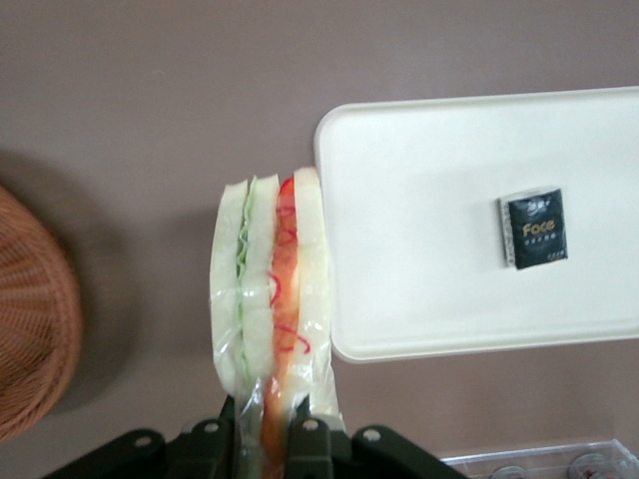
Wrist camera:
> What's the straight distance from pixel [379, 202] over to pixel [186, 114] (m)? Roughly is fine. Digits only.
0.21
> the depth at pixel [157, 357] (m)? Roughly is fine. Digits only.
0.42
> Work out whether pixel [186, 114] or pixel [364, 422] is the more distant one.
pixel [364, 422]
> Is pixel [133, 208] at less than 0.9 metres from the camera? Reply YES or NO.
YES
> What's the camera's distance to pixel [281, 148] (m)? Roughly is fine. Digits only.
0.38
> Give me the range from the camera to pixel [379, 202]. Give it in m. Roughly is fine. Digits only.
0.39
